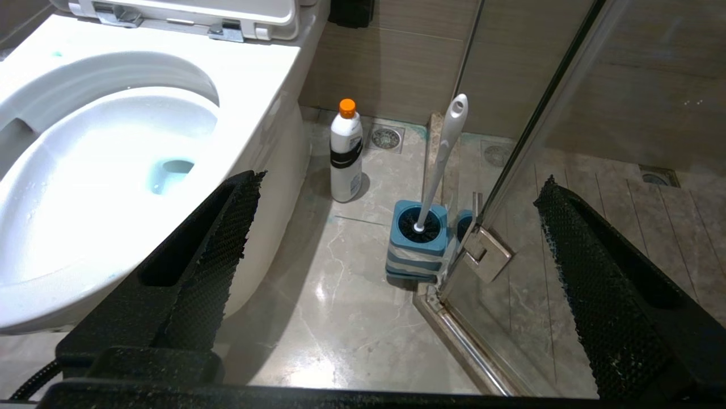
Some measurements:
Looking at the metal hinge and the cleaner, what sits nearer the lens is the metal hinge.
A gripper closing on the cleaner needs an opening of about 2.9 in.
